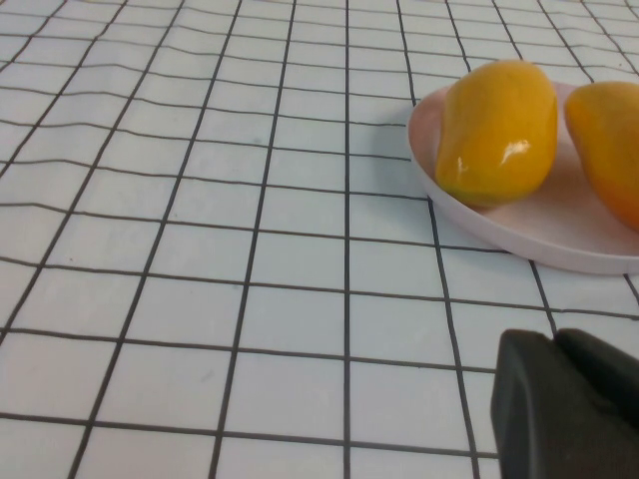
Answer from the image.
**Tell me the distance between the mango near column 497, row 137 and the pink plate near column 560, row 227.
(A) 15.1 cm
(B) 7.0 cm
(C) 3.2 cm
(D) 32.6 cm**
(B)

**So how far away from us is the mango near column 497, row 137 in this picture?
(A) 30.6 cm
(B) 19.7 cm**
(A)

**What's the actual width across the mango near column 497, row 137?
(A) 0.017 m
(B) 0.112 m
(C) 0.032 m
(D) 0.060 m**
(D)

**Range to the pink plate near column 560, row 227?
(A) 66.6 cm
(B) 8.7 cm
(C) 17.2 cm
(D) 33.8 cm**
(D)

